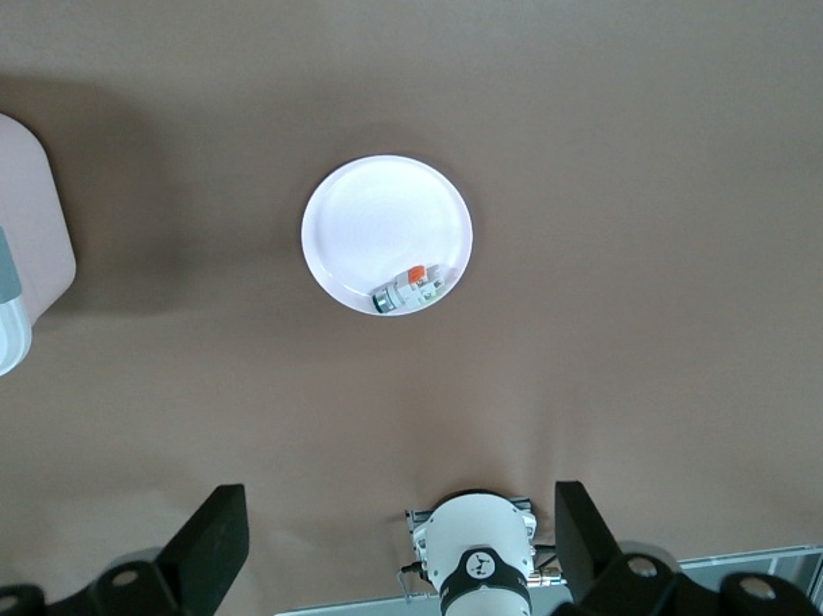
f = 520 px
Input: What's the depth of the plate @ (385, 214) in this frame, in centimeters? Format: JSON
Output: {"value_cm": 56.9}
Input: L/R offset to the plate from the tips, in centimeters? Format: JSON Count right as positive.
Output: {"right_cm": -3.9}
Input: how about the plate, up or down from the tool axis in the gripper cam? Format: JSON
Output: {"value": "up"}
